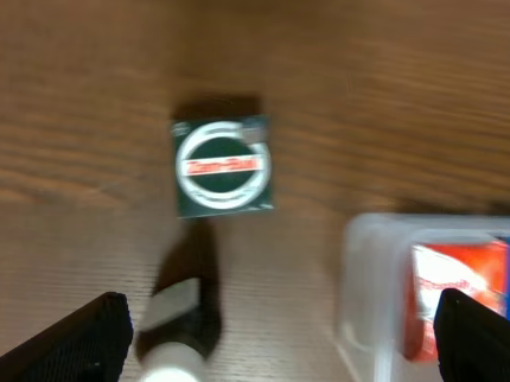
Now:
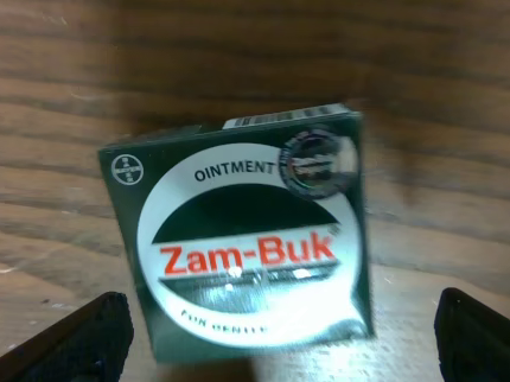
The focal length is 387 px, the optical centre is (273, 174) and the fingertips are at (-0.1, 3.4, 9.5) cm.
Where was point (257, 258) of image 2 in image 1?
[227, 167]
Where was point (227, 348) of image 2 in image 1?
[212, 209]
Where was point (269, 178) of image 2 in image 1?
[234, 135]
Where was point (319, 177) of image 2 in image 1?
[253, 135]
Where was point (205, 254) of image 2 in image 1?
[206, 164]
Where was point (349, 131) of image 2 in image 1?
[264, 121]
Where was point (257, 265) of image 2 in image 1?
[227, 169]
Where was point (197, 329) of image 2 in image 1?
[199, 199]
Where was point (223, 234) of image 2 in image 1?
[213, 156]
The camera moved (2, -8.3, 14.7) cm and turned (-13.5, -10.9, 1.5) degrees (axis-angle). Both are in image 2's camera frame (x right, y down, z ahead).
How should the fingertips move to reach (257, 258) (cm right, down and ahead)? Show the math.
In image 1: (227, 167)
Lens distortion: small
Without the rotation = (227, 167) rotated by (13.5, 10.9, -1.5) degrees = (300, 74)
Shift in y = 74 - 258 = -184 px
Pixels from centre = 74 - 174 = -100 px
Depth = (focal length * move down - pixels from centre * move ahead) / shift = (387 * (-8.3) - (-100) * 14.7) / (-184) = (-3212.1 - (-1470)) / (-184) = -1742.1 / (-184) = 9.5 cm
Right of the camera = (x - centre x) * depth / focal length = (257 - 273) * 9.5 / 387 = -0.4 cm
Down from the camera = (y - centre y) * depth / focal length = (258 - 174) * 9.5 / 387 = 2.1 cm
From the fingertips = (right, down, depth) - fingertips = (-0.4, 2.1, 9.5) - (-0.1, 3.4, 9.5) = (-0.3, -1.3, 0.0) cm
If I closed now, would that point be between the fingertips? maybe
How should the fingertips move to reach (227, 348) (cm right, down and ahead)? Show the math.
In image 1: (212, 209)
Lens distortion: small
Without the rotation = (212, 209) rotated by (13.5, 10.9, -1.5) degrees = (286, 118)
Shift in y = 118 - 348 = -230 px
Pixels from centre = 118 - 174 = -56 px
Depth = (focal length * move down - pixels from centre * move ahead) / shift = (387 * (-8.3) - (-56) * 14.7) / (-230) = (-3212.1 - (-823.2)) / (-230) = -2388.9 / (-230) = 10.4 cm
Right of the camera = (x - centre x) * depth / focal length = (227 - 273) * 10.4 / 387 = -1.2 cm
Down from the camera = (y - centre y) * depth / focal length = (348 - 174) * 10.4 / 387 = 4.7 cm
From the fingertips = (right, down, depth) - fingertips = (-1.2, 4.7, 10.4) - (-0.1, 3.4, 9.5) = (-1.1, 1.3, 0.9) cm
If I closed now, would that point be between the fingertips? maybe
